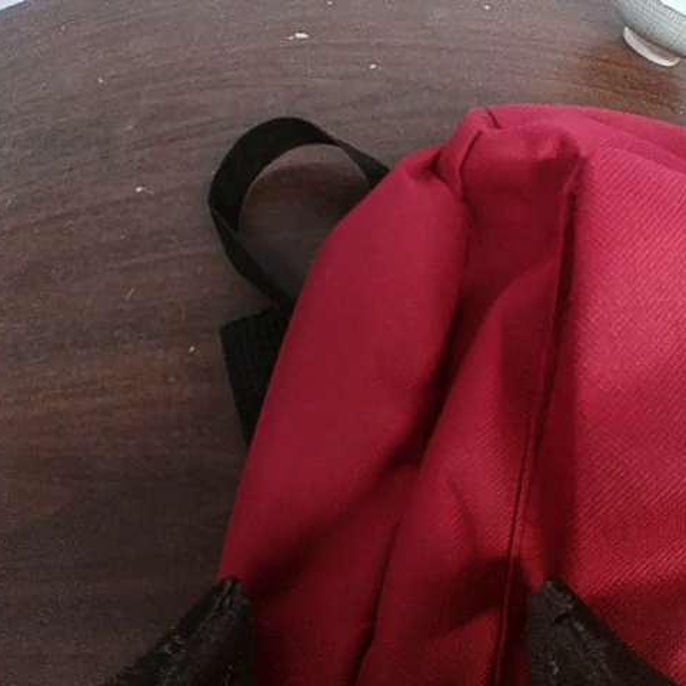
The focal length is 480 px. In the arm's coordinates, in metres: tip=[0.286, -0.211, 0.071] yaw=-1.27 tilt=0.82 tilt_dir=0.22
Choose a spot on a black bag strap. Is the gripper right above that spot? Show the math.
Black bag strap: at (240, 166)
Spot straight below the gripper: (388, 606)
Error right in the picture ≈ -0.063 m
Error up in the picture ≈ 0.169 m
Picture right, in the arm's axes = (cos(yaw), sin(yaw)) = (cos(-1.27), sin(-1.27)) = (0.296, -0.955)
Picture up, in the arm's axes = (-sin(yaw), cos(yaw)) = (0.955, 0.296)
Move = error right × picture right + error up × picture up = -0.063 × (0.296, -0.955) + 0.169 × (0.955, 0.296) = (0.143, 0.110) m
Target = tip + move = (0.286, -0.211) + (0.143, 0.110) = (0.429, -0.101) m
Distance to move = √(0.143² + 0.110²) = 0.180 m
Lined up (within 0.02 m)? 0.180 ≥ 0.02, so no
